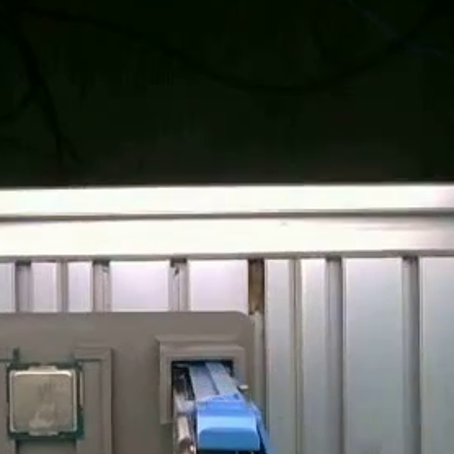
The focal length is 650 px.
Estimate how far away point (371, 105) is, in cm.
115.9
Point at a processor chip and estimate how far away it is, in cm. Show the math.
Pixel: (44, 391)
Edges: (44, 366), (44, 436)
Apparent span = 436 - 366 = 70 px
Real span ≈ 3.4 cm
Depth = focal length · real span / apparent span = 650 · 3.4 / 70 = 31.6 cm
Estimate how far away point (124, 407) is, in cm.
32.1
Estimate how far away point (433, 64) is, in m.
1.158
